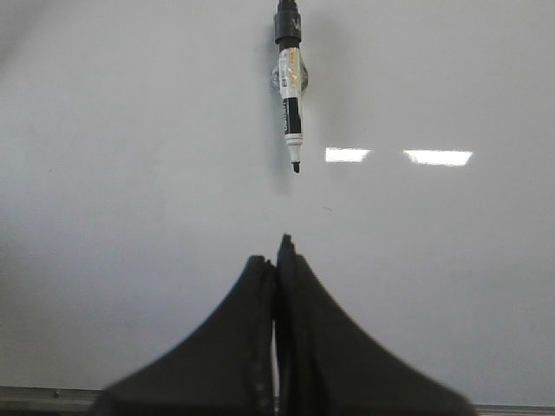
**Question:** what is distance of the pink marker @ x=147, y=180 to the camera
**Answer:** Not visible

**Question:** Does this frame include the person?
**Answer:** No

